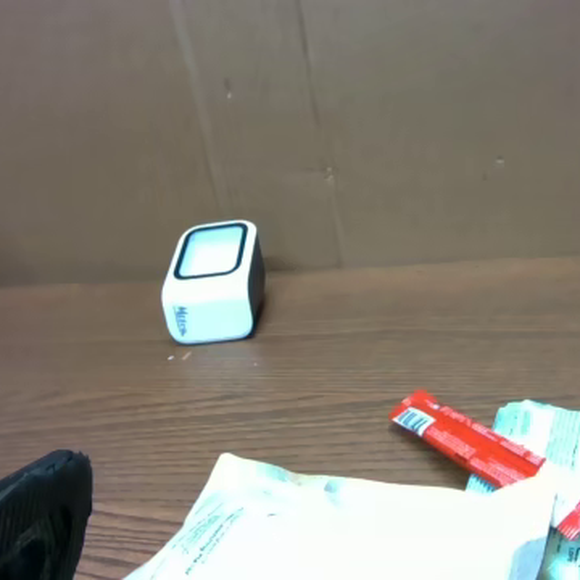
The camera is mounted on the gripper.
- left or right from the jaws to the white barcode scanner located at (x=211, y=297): Left
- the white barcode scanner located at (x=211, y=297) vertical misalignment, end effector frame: 0.15 metres down
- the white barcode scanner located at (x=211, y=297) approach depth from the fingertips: 0.39 metres
